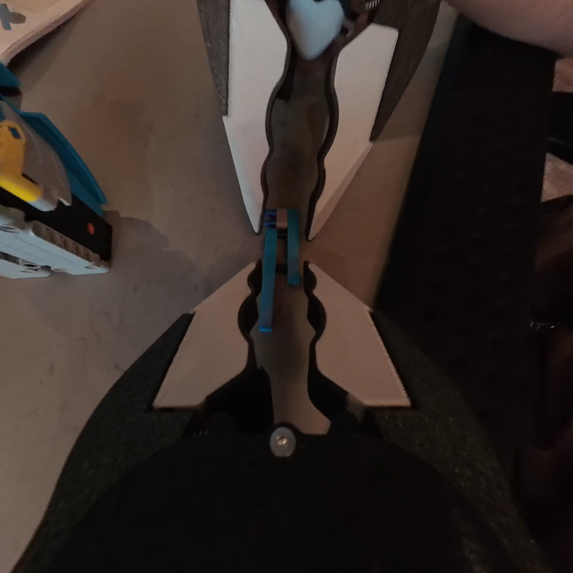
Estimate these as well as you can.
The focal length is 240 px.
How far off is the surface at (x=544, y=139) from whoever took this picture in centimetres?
Around 19.9 centimeters
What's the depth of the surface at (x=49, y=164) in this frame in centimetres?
Around 10.4 centimeters
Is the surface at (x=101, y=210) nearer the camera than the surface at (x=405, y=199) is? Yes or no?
Yes
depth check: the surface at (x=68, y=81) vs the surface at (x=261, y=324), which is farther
The surface at (x=68, y=81)
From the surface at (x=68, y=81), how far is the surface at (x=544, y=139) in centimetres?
Around 37.9 centimeters
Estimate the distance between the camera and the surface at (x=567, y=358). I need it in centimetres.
Around 18.6 centimeters
